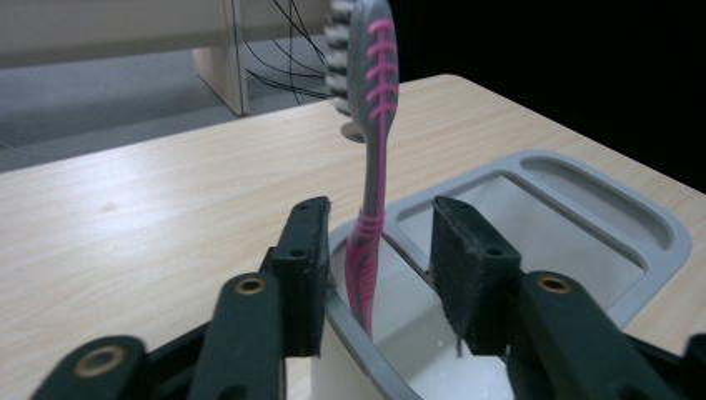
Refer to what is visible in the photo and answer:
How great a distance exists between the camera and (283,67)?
1915mm

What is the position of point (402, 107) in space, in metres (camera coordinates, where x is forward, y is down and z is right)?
(0.459, -0.116, 0.065)

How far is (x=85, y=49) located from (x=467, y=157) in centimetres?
137.8

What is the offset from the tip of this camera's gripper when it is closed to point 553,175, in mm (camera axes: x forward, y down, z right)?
(65, -18, 89)

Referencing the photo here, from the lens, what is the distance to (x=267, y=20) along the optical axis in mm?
1449

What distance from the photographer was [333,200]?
311 mm

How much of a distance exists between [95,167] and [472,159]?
0.360 metres

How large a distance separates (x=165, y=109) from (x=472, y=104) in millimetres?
1597

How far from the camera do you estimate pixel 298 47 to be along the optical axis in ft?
6.323

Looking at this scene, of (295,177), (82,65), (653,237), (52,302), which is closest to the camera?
(653,237)

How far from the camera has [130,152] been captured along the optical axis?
1.082 ft

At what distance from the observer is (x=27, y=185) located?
11.12 inches

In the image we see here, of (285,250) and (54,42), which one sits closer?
(285,250)

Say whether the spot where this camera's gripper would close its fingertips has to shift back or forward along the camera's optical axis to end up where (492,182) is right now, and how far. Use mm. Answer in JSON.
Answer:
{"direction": "forward", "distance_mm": 55}

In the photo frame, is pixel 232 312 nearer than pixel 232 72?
Yes

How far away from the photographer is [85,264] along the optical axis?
0.233m

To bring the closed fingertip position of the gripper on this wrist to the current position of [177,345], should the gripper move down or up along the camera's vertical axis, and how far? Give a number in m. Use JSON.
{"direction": "down", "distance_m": 0.020}

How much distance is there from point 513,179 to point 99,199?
29.5cm

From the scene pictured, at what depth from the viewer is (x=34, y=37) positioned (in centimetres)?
111.7

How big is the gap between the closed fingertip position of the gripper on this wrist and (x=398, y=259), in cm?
2.8

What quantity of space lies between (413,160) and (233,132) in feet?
0.623

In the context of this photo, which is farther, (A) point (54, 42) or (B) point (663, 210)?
(A) point (54, 42)

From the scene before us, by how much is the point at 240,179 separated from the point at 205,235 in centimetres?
7.1

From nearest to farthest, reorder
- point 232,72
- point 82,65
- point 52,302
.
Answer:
point 52,302 < point 232,72 < point 82,65

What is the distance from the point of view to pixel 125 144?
4.661 ft

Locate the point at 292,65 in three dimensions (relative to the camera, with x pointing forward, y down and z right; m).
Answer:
(1.940, -0.718, -0.319)

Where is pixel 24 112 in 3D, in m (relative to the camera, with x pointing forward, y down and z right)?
(1.517, -0.367, -1.387)
